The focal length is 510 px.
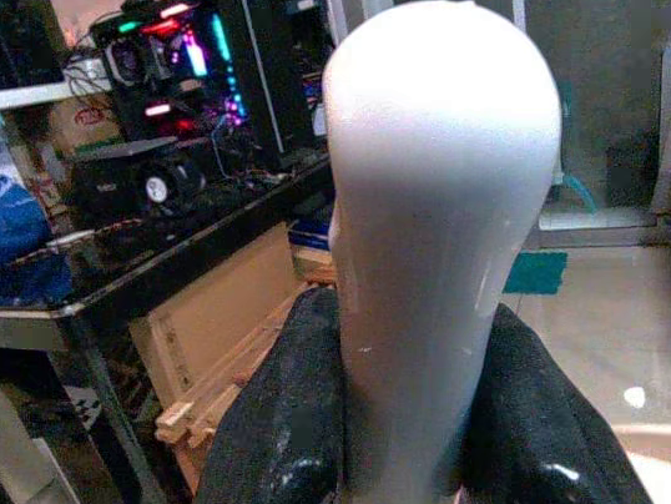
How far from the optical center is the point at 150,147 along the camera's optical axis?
1010 mm

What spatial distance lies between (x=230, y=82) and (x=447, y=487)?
3.820 ft

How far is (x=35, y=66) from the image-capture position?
1.278m

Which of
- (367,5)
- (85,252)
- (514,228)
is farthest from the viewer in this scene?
(367,5)

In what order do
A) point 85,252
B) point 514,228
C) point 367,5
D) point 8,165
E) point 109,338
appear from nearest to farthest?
point 514,228 < point 109,338 < point 85,252 < point 8,165 < point 367,5

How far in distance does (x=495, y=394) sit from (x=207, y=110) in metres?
1.214

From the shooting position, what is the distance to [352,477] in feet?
0.251

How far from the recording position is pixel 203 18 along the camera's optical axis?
1100 millimetres

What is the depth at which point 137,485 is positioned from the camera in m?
0.811

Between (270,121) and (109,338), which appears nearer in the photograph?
(109,338)

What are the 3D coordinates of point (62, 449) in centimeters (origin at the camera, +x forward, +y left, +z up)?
(96.3, 51.2, -37.2)

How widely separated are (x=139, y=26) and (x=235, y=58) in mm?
293

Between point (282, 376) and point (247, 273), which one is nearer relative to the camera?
point (282, 376)

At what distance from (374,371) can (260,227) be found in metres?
0.967

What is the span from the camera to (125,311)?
0.758 meters

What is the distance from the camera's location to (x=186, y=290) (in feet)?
2.867

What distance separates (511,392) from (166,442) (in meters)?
0.815

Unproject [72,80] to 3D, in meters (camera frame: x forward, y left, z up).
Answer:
(1.292, 0.648, 0.424)

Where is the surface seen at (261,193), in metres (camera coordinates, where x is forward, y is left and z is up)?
(1.041, 0.150, 0.117)

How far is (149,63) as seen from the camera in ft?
3.996

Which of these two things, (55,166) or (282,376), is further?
(55,166)

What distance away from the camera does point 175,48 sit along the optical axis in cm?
119.5

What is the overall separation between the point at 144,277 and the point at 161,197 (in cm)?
23.8
